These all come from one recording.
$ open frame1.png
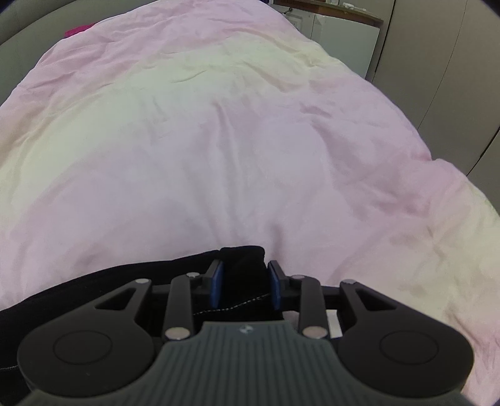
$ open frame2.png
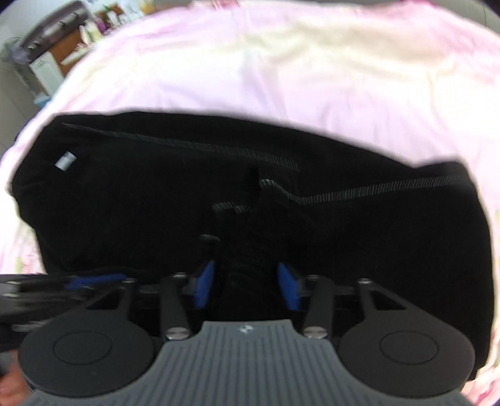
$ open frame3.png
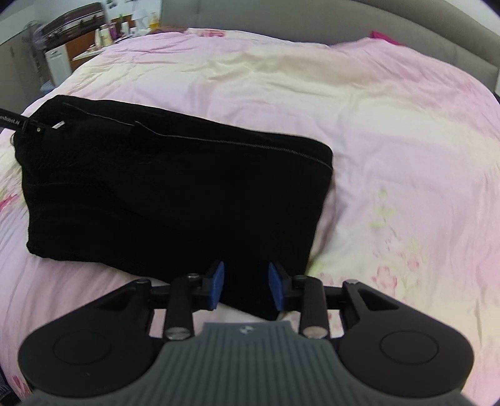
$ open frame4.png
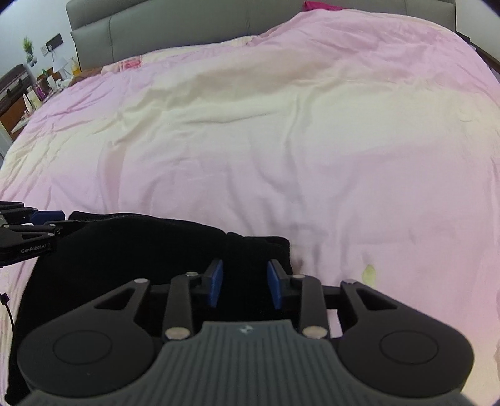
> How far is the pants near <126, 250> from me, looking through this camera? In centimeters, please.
Roughly 16.6 centimeters.
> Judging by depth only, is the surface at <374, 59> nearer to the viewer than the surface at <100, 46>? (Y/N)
Y.
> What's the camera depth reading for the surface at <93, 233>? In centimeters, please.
Roughly 16.9 centimeters.
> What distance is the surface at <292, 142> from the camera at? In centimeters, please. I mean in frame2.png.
Roughly 18.2 centimeters.
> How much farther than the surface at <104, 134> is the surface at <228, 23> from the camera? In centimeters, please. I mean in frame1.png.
Roughly 16.2 centimeters.
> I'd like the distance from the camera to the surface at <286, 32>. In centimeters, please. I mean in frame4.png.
Roughly 36.5 centimeters.
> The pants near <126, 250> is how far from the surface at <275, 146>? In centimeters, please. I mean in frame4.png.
Roughly 22.0 centimeters.
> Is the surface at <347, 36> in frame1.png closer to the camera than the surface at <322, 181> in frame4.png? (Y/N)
N.
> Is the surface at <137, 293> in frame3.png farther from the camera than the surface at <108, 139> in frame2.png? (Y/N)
N.
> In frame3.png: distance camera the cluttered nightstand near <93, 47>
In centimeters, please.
Roughly 104.8 centimeters.
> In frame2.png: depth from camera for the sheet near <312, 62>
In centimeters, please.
Roughly 29.6 centimeters.
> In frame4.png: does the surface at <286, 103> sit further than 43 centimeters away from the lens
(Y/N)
N.
